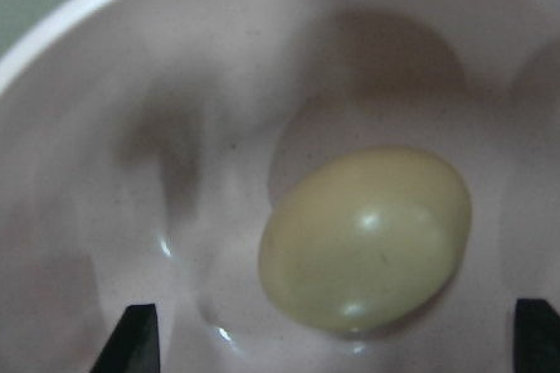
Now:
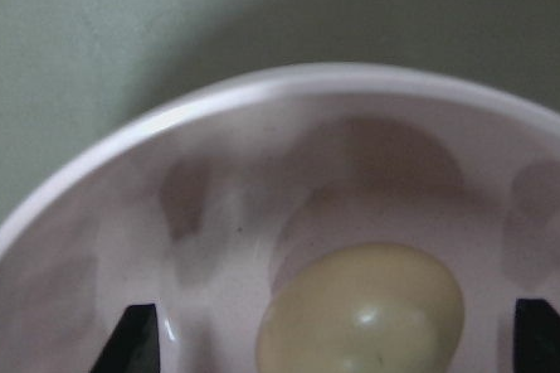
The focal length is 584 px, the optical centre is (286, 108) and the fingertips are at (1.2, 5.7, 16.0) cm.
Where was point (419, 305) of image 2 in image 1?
[424, 204]
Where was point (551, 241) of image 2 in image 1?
out of view
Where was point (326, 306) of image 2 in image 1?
[326, 212]
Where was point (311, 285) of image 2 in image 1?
[310, 194]
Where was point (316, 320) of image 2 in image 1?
[317, 227]
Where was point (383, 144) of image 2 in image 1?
[376, 41]
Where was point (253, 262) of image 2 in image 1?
[250, 180]
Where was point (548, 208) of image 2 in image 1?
[556, 94]
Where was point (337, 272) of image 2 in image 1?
[336, 178]
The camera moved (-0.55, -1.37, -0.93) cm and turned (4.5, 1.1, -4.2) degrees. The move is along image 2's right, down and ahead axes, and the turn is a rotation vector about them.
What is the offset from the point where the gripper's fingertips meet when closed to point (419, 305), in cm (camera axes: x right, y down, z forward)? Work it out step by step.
Same point in image 1: (424, 204)
Lens distortion: small
Corrected for the turn = (424, 204) rotated by (-4.5, -1.1, 4.2) degrees = (405, 261)
Shift in y = 261 - 305 = -44 px
Pixels from centre = 261 - 108 = 153 px
Depth = (focal length * move down - pixels from centre * move ahead) / shift = (584 * (-1.37) - 153 * (-0.93)) / (-44) = (-800.08 - (-142.29)) / (-44) = -657.79 / (-44) = 14.9 cm
Right of the camera = (x - centre x) * depth / focal length = (419 - 286) * 14.9 / 584 = 3.4 cm
Down from the camera = (y - centre y) * depth / focal length = (305 - 108) * 14.9 / 584 = 5.0 cm
Offset = (right, down, depth) - fingertips = (3.4, 5.0, 14.9) - (1.2, 5.7, 16.0) = (2.2, -0.7, -1.1) cm
Between the fingers? maybe
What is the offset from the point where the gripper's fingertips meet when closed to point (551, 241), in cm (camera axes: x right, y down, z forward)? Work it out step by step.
Same point in image 1: out of view, so can't triangulate
Depth by eye: about 15.7 cm
Right of the camera = (x - centre x) * depth / focal length = (551 - 286) * 15.7 / 584 = 7.1 cm
Down from the camera = (y - centre y) * depth / focal length = (241 - 108) * 15.7 / 584 = 3.6 cm
Offset = (right, down, depth) - fingertips = (7.1, 3.6, 15.7) - (1.2, 5.7, 16.0) = (5.9, -2.1, -0.3) cm
Between the fingers? no
